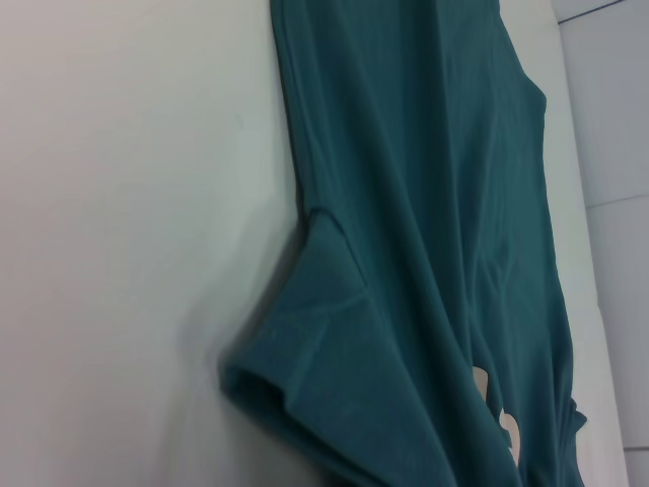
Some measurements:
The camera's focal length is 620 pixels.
The spot at pixel <130, 97> appears at a camera distance of seventeen centimetres.
Looking at the spot at pixel <362, 98> and the spot at pixel <325, 300>, the camera sits closer to the spot at pixel <325, 300>.
Looking at the spot at pixel <329, 338> and the spot at pixel <126, 463>, the one further back is the spot at pixel <329, 338>.
The spot at pixel <202, 93> appears at a camera distance of twenty centimetres.
Measured from the camera, the spot at pixel <239, 410> is nineteen centimetres away.
